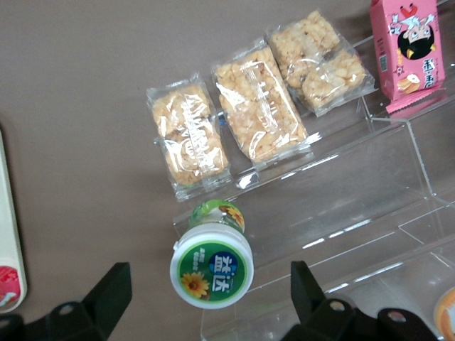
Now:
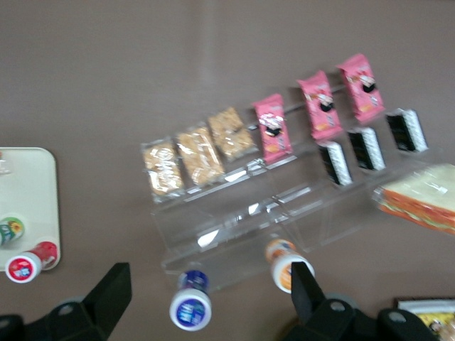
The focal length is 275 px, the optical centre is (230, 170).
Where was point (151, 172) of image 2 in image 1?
[168, 143]
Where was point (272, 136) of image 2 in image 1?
[409, 56]
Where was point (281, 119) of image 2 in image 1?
[430, 19]
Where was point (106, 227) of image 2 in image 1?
[96, 241]
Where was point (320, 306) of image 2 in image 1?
on the gripper
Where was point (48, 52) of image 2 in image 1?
out of view
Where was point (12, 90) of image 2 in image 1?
out of view
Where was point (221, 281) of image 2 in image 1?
hidden
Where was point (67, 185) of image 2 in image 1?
[27, 171]
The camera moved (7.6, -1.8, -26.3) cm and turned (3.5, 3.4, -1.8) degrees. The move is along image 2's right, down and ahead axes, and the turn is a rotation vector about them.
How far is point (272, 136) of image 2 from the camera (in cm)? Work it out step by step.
In image 1: (409, 56)
Lens distortion: small
With the camera's turn undone = (409, 56) rotated by (-3.5, -3.4, 1.8) degrees = (386, 84)
Parallax in x = 386 − 272 = 114 px
Pixels from centre = 386 − 230 = 156 px
Depth = (focal length × move right − pixels from centre × move ahead) / parallax = (275 × 7.6 − 156 × (-26.3)) / 114 = (2090 − (-4102.8)) / 114 = 6192.8 / 114 = 54.3 cm
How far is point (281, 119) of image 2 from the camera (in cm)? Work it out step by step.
In image 1: (430, 19)
Lens distortion: small
With the camera's turn undone = (430, 19) rotated by (-3.5, -3.4, 1.8) degrees = (405, 51)
Parallax in x = 405 − 281 = 124 px
Pixels from centre = 405 − 230 = 175 px
Depth = (focal length × move right − pixels from centre × move ahead) / parallax = (275 × 7.6 − 175 × (-26.3)) / 124 = (2090 − (-4602.5)) / 124 = 6692.5 / 124 = 54.0 cm
